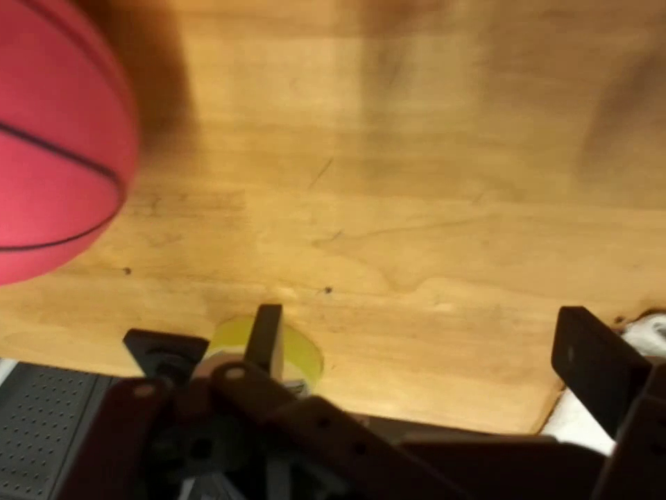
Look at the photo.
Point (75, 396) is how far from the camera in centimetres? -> 99.9 cm
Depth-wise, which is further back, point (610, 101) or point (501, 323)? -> point (501, 323)
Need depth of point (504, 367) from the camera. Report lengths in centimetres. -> 32.4 cm
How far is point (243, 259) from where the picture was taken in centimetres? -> 30.4 cm
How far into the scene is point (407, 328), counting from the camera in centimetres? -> 31.7 cm
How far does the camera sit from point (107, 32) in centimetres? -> 21.6 cm
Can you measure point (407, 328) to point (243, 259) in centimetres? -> 11.0 cm
